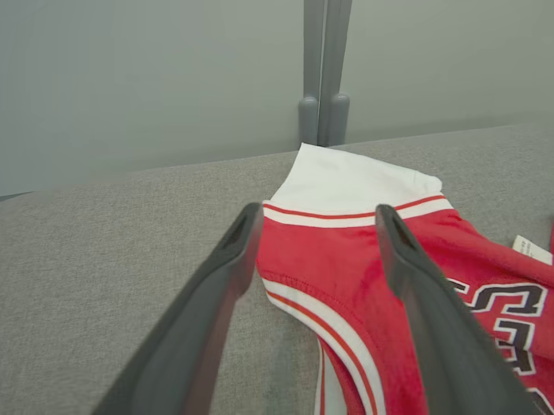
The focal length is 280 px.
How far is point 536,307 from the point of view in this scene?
0.522 feet

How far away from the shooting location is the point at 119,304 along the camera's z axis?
0.214m

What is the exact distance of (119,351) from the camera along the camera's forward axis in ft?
0.644

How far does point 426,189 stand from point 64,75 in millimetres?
560

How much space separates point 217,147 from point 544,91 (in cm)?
77.3

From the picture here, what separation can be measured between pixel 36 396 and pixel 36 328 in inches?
1.76

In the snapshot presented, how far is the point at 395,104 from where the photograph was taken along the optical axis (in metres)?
0.580

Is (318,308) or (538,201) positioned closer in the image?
(318,308)

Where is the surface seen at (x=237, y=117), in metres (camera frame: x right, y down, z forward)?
(-0.078, -0.180, 0.573)

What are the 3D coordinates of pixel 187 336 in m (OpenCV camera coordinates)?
(-0.019, 0.028, 0.065)

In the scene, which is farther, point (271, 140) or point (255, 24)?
point (271, 140)

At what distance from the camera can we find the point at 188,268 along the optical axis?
0.226 meters

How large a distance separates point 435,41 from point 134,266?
0.578 meters

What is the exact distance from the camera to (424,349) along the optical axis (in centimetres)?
6.4

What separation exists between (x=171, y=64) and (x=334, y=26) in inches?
10.77

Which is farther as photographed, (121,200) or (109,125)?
(109,125)

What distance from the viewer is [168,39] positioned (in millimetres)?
439

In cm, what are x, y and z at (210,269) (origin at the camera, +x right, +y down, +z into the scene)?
(-1.8, 1.7, 8.1)

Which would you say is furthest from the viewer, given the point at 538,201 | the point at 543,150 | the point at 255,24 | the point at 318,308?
the point at 255,24

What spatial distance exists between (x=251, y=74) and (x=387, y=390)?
49.6cm

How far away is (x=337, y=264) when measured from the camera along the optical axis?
192 millimetres

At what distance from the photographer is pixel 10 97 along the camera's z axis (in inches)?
19.27

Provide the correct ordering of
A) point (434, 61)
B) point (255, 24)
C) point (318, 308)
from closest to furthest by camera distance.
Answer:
1. point (318, 308)
2. point (255, 24)
3. point (434, 61)
